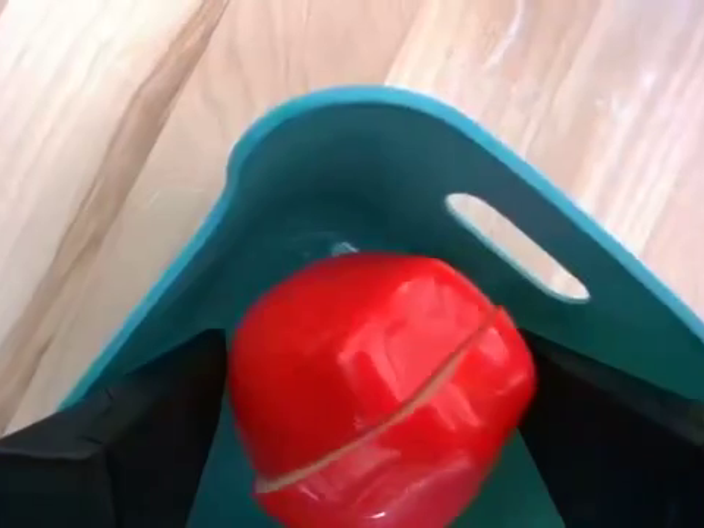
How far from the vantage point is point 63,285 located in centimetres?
11.2

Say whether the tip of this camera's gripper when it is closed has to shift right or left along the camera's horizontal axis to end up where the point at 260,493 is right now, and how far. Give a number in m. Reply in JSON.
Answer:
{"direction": "left", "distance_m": 0.018}

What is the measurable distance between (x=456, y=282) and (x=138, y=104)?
9.0cm

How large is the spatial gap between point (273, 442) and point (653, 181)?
0.441 feet

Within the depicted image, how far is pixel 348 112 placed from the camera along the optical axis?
7.3cm

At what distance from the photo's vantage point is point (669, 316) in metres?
0.081

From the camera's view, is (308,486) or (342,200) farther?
(342,200)

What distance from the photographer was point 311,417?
75mm

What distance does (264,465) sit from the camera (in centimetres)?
8.1

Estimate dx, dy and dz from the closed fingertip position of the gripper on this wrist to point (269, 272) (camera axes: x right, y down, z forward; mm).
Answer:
(-23, -17, 11)

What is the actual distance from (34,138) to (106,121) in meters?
0.018

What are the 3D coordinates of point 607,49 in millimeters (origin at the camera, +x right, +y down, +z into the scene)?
(74, -62, 143)

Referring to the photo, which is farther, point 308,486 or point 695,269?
point 695,269

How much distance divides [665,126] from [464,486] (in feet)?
0.416

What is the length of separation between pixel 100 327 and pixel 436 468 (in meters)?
0.087

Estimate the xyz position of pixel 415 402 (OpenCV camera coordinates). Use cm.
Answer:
(1.0, 2.1, 7.4)

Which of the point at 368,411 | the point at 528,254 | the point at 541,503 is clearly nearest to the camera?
the point at 368,411

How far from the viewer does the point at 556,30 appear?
14.0 centimetres

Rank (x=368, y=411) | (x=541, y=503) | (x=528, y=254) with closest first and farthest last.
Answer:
(x=368, y=411) < (x=541, y=503) < (x=528, y=254)

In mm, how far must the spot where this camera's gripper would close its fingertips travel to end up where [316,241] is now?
30

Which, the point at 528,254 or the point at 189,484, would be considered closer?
the point at 189,484

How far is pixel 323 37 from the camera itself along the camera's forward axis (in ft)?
0.411

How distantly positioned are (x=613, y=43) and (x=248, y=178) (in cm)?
12.4

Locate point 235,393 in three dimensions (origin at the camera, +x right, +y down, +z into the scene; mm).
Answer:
(-21, 23, 84)

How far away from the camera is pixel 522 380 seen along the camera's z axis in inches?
3.22

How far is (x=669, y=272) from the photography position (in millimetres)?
149

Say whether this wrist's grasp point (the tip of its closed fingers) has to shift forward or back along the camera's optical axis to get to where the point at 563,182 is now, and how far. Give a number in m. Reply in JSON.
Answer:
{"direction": "forward", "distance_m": 0.031}
